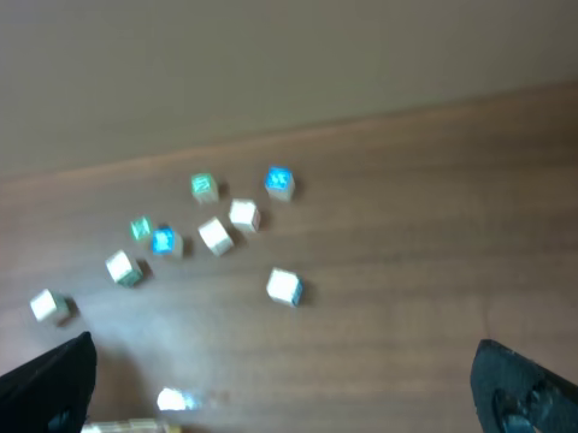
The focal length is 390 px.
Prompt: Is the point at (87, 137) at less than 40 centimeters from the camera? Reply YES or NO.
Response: NO

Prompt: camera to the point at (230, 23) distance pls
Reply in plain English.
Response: I'd estimate 45.8 centimeters.

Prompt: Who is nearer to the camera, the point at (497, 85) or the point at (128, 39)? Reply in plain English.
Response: That's the point at (128, 39).

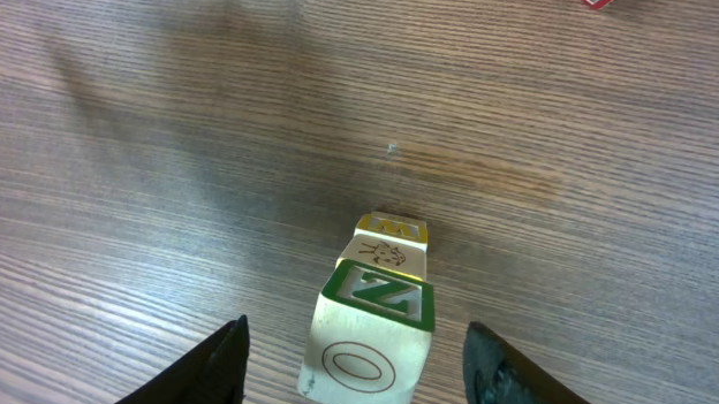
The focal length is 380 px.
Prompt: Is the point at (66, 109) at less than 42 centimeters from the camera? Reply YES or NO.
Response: YES

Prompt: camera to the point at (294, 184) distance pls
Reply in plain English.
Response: I'd estimate 21.6 centimeters.

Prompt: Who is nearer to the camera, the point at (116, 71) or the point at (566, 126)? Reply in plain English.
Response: That's the point at (566, 126).

